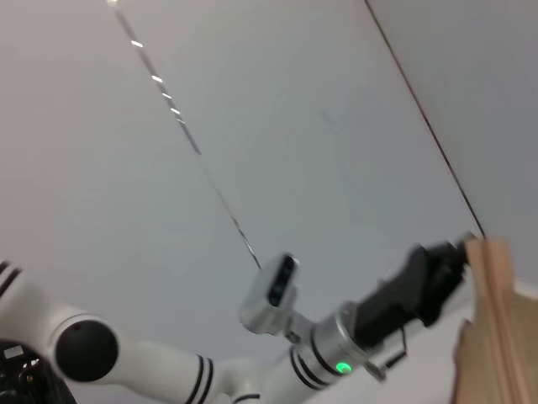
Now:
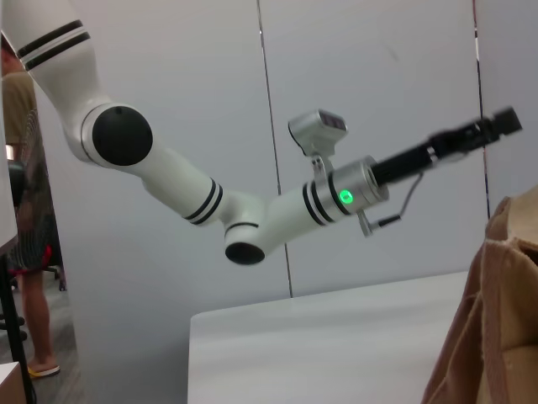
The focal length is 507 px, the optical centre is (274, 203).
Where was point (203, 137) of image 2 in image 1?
[175, 264]
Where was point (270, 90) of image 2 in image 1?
[220, 193]
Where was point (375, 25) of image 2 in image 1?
[294, 92]
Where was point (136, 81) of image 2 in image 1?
[93, 239]
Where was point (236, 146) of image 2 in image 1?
[210, 258]
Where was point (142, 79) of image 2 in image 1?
[98, 235]
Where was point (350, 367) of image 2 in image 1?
out of view
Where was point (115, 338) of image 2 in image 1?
out of view
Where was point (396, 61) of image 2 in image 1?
[328, 115]
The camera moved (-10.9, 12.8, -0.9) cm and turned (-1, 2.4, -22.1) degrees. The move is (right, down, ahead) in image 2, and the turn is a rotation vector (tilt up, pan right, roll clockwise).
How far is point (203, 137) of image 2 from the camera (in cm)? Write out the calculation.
Match in image 1: (175, 264)
Lens distortion: small
Corrected for the turn = (175, 264) rotated by (1, -2.4, 22.1) degrees = (139, 210)
Shift in y = 210 - 137 = 73 px
Pixels from centre = 210 - 203 = 7 px
Depth = (focal length * move down - pixels from centre * move ahead) / shift = (507 * 12.8 - 7 * (-0.9)) / 73 = (6489.6 - (-6.3)) / 73 = 6495.9 / 73 = 89.0 cm
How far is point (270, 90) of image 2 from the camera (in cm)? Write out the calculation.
Match in image 1: (220, 193)
Lens distortion: small
Corrected for the turn = (220, 193) rotated by (1, -2.4, 22.1) degrees = (208, 161)
Shift in y = 161 - 90 = 71 px
Pixels from centre = 161 - 203 = -42 px
Depth = (focal length * move down - pixels from centre * move ahead) / shift = (507 * 12.8 - (-42) * (-0.9)) / 71 = (6489.6 - 37.8) / 71 = 6451.8 / 71 = 90.9 cm
